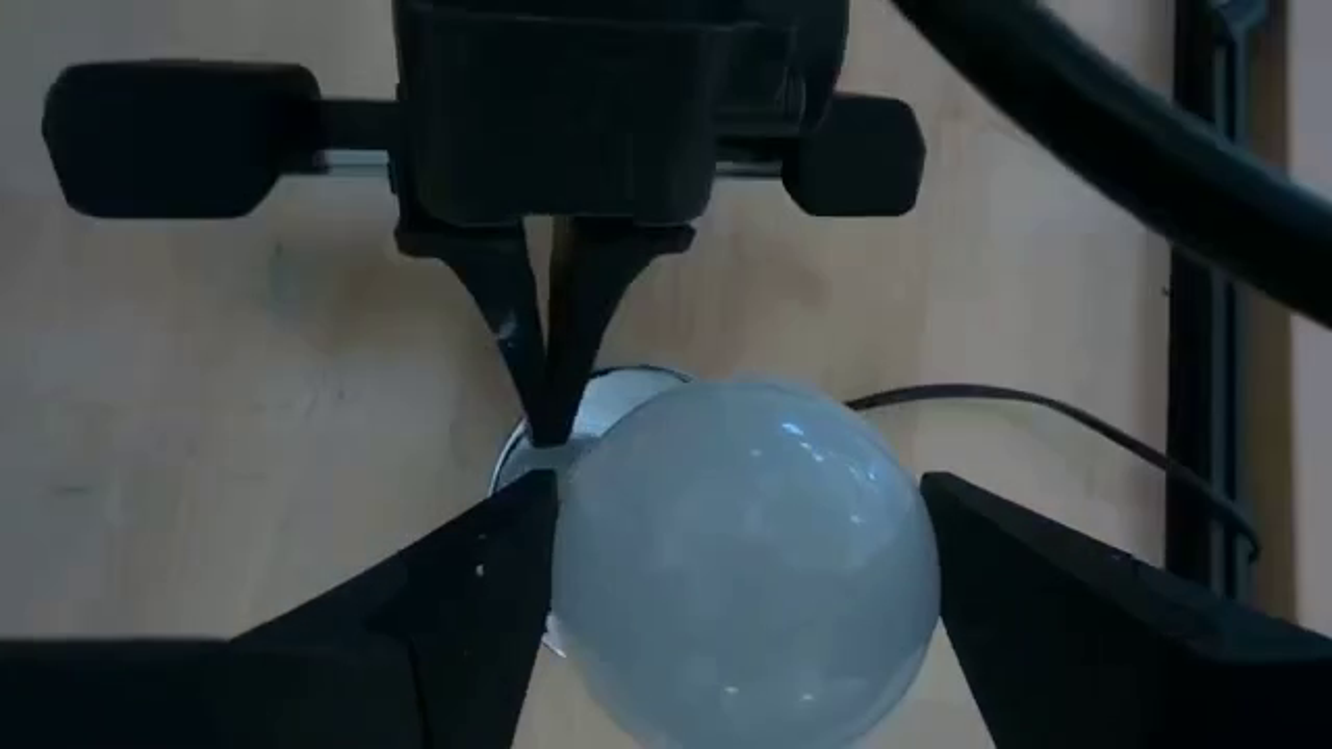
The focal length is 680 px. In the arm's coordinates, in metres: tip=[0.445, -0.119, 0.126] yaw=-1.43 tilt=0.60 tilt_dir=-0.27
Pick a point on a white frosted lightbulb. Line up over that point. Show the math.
White frosted lightbulb: at (741, 552)
Where the gripper would land: (740, 492)
Offset right in the image ≈ -0.005 m
Offset up in the image ≈ -0.008 m
Image right, in the arm's axes = (cos(yaw), sin(yaw)) = (cos(-1.43), sin(-1.43)) = (0.140, -0.990)
Image up, in the arm's axes = (-sin(yaw), cos(yaw)) = (0.990, 0.140)
Move = offset right · image right + offset up · image up = -0.005 · (0.140, -0.990) + (-0.008) · (0.990, 0.140) = (-0.009, 0.004) m
Goal = tip + move = (0.445, -0.119) + (-0.009, 0.004) = (0.436, -0.115) m
Distance to move = √((-0.009)² + 0.004²) = 0.010 m
Already lined up (within 0.02 m)? 0.010 < 0.02, so yes
